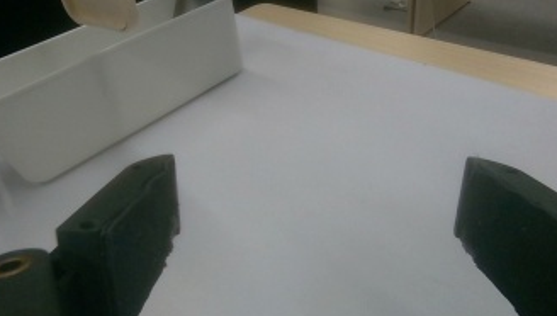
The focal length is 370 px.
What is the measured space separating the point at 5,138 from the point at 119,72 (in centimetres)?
10.9

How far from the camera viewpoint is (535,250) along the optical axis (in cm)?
7.2

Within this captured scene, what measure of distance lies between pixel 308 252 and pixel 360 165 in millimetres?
91

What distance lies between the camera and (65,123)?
0.34 meters

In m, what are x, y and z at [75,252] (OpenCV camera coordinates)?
(-0.035, 0.016, 0.065)

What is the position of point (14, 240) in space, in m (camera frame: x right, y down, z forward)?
(-0.217, 0.068, 0.306)

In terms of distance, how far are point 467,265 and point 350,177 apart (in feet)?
0.34

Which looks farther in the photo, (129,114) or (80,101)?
(129,114)

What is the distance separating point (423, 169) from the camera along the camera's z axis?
29.1 centimetres

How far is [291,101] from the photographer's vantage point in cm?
39.2

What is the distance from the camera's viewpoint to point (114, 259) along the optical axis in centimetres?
6.7

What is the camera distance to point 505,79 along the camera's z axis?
0.40 m

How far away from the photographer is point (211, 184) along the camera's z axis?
1.045 feet

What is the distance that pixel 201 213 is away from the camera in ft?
0.97

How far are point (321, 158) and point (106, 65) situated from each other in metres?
0.21

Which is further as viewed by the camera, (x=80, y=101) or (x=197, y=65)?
(x=197, y=65)

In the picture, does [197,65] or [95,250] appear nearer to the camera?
[95,250]
